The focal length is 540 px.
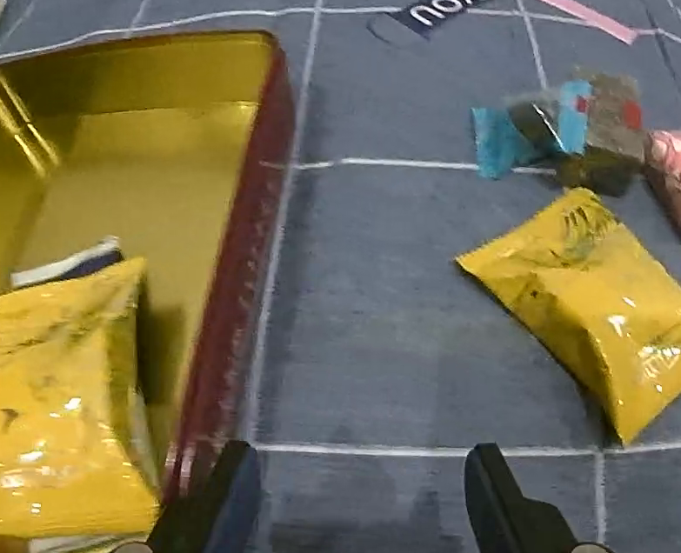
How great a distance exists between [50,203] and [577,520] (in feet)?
0.89

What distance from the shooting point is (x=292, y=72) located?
0.27m

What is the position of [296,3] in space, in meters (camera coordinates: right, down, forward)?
(-0.029, -0.171, 0.303)

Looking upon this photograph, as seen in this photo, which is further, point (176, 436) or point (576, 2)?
point (576, 2)

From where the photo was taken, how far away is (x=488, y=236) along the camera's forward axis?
0.21 m

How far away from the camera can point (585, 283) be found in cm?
17.9

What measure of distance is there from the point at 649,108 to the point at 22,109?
13.74 inches

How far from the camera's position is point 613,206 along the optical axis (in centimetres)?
21.7

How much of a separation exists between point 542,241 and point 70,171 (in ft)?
0.75

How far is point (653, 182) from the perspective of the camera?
21.5 cm

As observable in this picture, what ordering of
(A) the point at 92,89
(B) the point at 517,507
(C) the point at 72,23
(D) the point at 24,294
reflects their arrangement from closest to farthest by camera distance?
(B) the point at 517,507
(D) the point at 24,294
(A) the point at 92,89
(C) the point at 72,23

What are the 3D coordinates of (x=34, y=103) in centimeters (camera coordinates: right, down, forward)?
(-17.4, -10.0, 25.7)

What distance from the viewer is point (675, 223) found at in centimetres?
21.0

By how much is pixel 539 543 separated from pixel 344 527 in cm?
10.2

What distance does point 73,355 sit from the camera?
0.16 m

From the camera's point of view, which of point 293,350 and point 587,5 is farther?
point 587,5

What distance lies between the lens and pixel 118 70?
23.7 centimetres

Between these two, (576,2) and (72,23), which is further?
(72,23)

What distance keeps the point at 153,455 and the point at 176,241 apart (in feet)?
0.30

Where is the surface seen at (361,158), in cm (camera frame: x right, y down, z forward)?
(0.9, -5.3, 23.7)

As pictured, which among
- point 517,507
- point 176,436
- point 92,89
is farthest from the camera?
point 92,89

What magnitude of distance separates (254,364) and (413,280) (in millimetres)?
69

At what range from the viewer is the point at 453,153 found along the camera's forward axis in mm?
236
